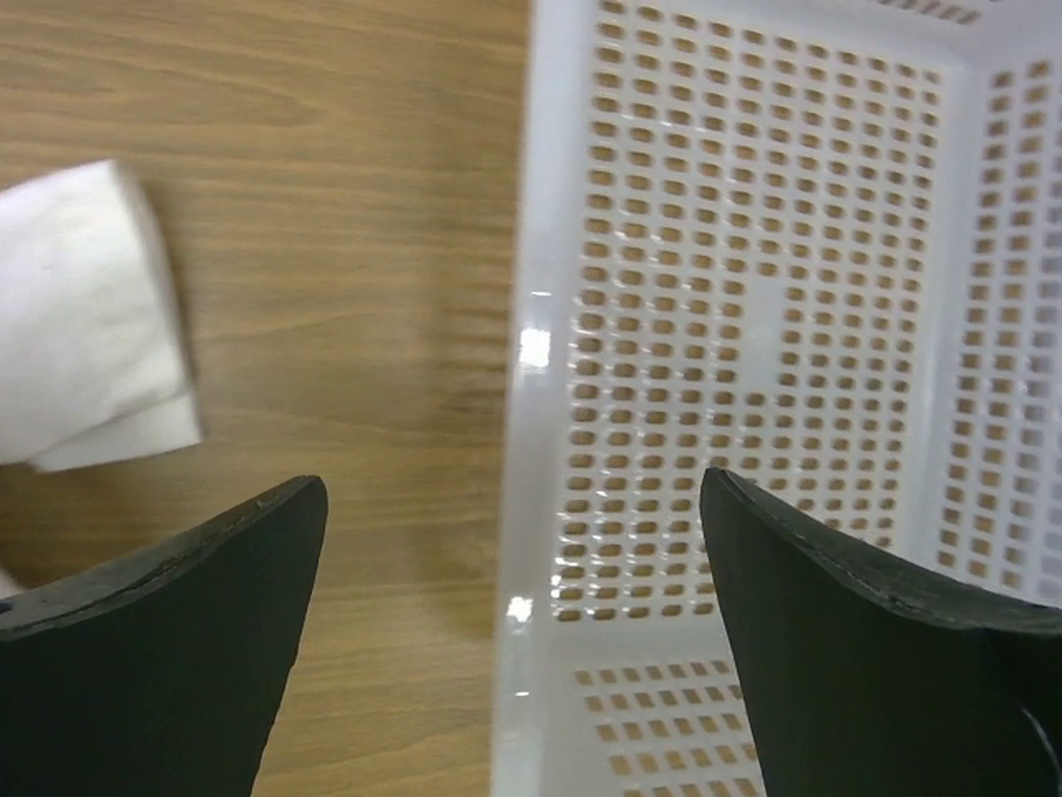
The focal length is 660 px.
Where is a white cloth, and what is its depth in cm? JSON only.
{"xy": [97, 391], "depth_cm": 21.3}
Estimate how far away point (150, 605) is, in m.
0.082
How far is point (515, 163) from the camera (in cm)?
25.8
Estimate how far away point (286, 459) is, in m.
0.245
